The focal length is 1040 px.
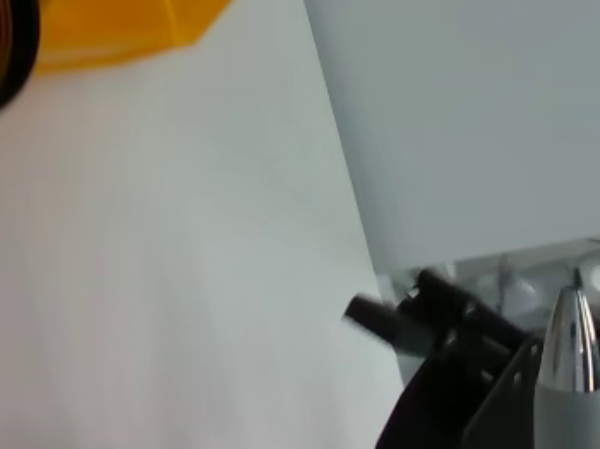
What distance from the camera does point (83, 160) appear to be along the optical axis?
47.7cm

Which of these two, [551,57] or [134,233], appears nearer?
[134,233]

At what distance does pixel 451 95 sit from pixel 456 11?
6.2cm

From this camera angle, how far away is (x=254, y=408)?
1.915ft

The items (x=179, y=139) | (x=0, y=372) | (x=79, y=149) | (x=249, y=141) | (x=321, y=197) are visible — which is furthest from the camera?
(x=321, y=197)

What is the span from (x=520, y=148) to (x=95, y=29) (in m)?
0.43

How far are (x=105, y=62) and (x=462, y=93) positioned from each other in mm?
383

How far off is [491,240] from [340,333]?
15.4 cm

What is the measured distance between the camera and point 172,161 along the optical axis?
21.63 inches

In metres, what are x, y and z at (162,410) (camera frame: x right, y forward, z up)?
(-0.065, 0.499, -0.087)

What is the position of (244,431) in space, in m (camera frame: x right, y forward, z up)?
(-0.030, 0.569, -0.111)

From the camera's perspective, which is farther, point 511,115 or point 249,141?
point 511,115

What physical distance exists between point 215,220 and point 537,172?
0.29 meters

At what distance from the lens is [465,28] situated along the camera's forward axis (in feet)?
2.48

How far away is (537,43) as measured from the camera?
73.9cm

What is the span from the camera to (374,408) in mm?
744

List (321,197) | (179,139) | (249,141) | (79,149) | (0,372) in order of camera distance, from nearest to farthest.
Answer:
(0,372)
(79,149)
(179,139)
(249,141)
(321,197)

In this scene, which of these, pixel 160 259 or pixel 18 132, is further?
pixel 160 259

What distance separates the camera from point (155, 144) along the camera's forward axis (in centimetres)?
53.6

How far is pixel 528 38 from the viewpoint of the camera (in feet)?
2.43

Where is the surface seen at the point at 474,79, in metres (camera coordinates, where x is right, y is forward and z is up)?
(0.128, 0.762, 0.107)

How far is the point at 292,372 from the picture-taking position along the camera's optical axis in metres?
0.64

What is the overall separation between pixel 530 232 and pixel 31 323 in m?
0.45
